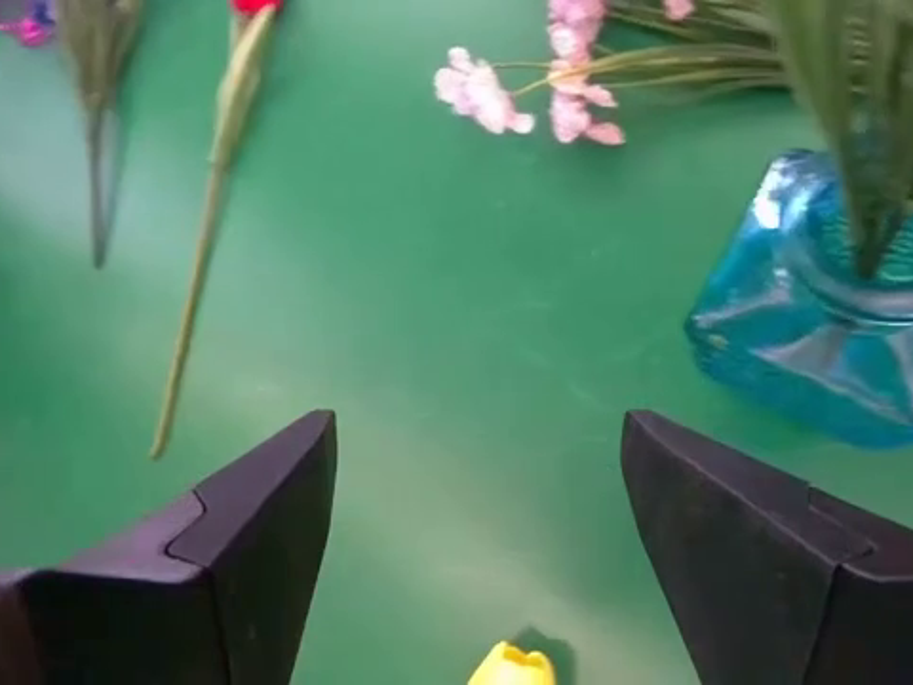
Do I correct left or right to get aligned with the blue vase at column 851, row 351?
right

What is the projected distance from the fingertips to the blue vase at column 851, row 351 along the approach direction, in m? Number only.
0.046

